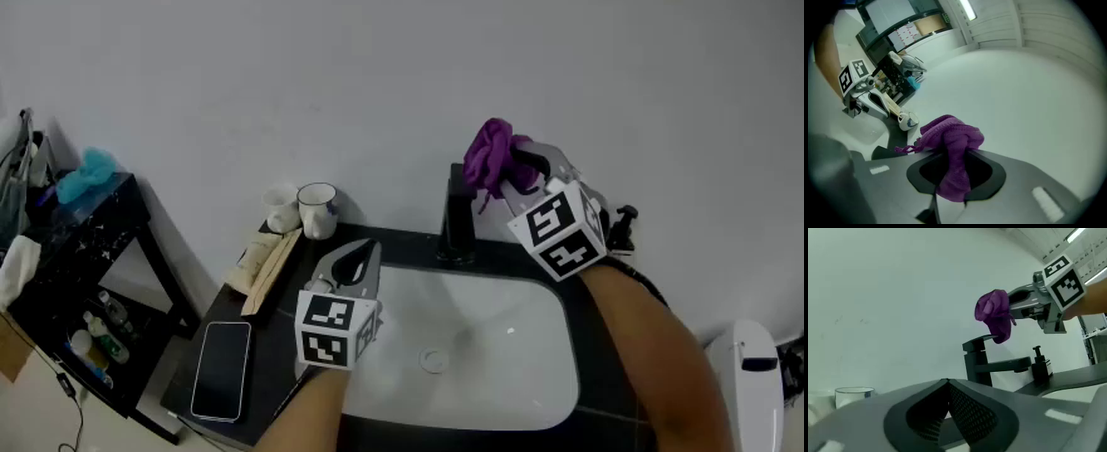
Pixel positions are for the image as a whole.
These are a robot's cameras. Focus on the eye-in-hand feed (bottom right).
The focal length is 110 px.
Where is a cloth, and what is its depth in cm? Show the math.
Position in the image: (994, 314)
Opposite edges: (980, 321), (1010, 313)
Span in pixels = √((1010 - 980)² + (321 - 313)²) = 31 px
Actual span ≈ 6.7 cm
Distance = focal length · actual span / span in pixels = 110 · 6.7 / 31 = 23.8 cm
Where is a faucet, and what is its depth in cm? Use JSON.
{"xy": [986, 365], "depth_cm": 20.9}
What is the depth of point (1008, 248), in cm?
100.9
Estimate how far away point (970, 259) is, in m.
0.55
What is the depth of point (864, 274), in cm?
28.9
